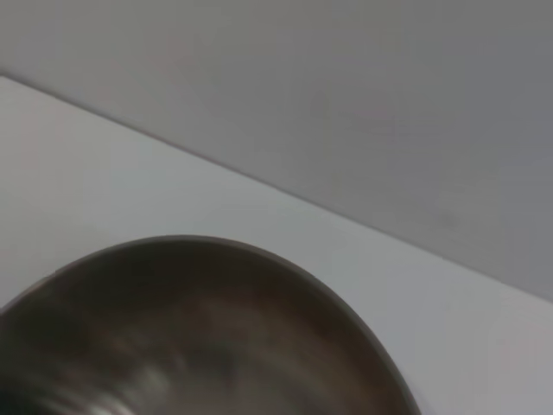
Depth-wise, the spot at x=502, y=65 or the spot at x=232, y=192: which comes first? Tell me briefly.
The spot at x=502, y=65 is closer.
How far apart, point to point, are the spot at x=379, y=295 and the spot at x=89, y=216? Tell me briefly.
Best guess: 22.6 centimetres.
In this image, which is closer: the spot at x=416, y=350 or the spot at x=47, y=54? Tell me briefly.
Looks like the spot at x=416, y=350.
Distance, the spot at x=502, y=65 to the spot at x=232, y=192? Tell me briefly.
The distance is about 23.2 centimetres.
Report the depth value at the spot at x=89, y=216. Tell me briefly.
It's about 39.4 centimetres away.
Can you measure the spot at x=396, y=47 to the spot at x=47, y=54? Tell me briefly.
It's about 31.9 centimetres.
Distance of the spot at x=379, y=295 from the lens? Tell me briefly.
The spot at x=379, y=295 sits about 39.7 centimetres away.
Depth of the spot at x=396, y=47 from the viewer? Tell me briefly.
Close to 31.9 centimetres.
